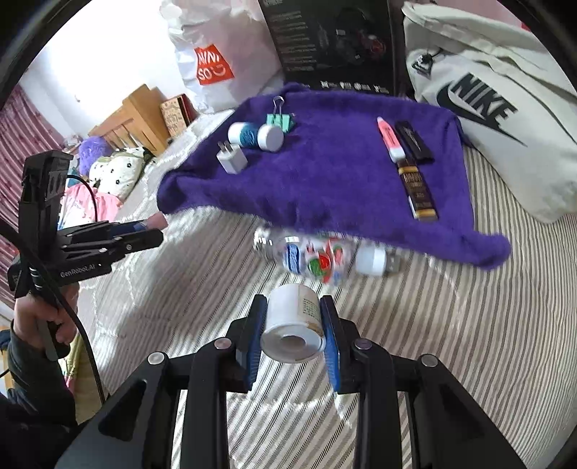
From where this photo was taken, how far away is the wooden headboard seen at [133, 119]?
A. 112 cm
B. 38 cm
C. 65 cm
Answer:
C.
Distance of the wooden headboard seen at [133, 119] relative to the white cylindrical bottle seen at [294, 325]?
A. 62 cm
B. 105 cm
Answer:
B.
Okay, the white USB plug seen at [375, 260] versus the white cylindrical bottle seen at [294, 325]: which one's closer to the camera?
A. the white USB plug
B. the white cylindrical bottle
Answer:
B.
